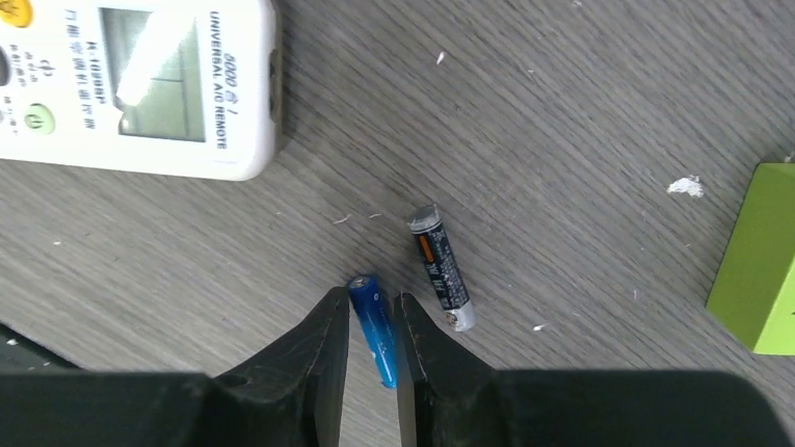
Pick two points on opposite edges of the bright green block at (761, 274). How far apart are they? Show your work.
Real span ≈ 5.5 cm
Edges: (761, 163), (761, 353)
Apparent span = 353 − 163 = 190 px
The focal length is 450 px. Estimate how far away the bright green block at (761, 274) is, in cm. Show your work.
Distance = focal length × real span / apparent span = 450 × 5.5 / 190 = 13.0 cm
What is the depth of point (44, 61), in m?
0.108
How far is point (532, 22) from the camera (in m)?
0.118
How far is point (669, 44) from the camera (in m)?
0.118
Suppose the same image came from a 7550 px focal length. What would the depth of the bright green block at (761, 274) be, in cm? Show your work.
Distance = focal length × real span / apparent span = 7550 × 5.5 / 190 = 218.6 cm
